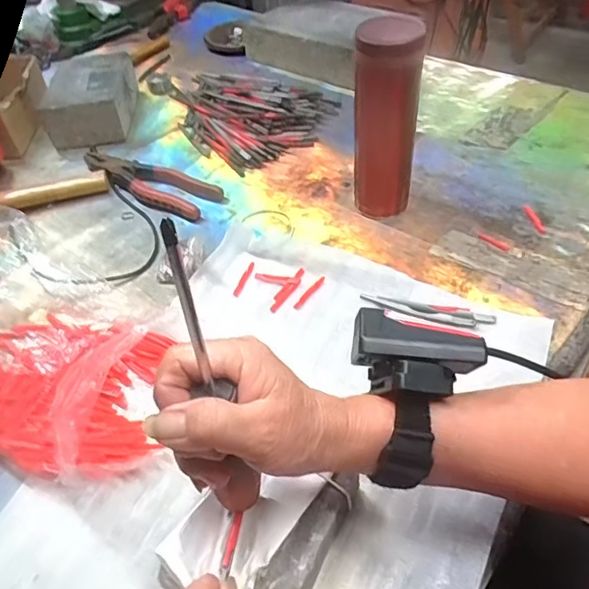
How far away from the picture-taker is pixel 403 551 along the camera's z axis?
0.343m

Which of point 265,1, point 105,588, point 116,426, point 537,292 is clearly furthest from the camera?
point 265,1

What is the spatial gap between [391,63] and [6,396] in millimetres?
421

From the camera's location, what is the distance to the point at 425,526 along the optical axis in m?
0.352

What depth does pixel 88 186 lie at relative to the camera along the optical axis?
0.639 m

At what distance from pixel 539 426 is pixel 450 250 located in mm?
280

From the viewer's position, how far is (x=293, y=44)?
2.672 ft

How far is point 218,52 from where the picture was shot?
3.061 ft

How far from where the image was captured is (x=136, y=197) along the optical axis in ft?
2.063

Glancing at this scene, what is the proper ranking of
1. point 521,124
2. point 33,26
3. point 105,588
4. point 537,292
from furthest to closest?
point 33,26 > point 521,124 > point 537,292 > point 105,588

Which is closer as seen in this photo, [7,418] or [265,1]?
[7,418]

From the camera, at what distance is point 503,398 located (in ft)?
0.958

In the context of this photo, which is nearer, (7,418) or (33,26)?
(7,418)

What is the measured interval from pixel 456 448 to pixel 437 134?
506 millimetres

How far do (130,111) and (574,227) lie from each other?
58.5 cm

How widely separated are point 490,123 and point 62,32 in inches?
31.22

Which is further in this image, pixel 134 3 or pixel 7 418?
pixel 134 3

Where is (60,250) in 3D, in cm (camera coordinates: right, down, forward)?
(-24.9, -4.6, 57.1)

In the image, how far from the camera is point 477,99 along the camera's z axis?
2.432ft

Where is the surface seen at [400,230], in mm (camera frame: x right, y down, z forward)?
(111, -68, 565)

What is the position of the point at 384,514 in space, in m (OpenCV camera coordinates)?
(0.061, 0.149, 0.363)

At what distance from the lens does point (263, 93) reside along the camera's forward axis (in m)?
0.720

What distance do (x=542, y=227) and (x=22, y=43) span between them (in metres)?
0.925
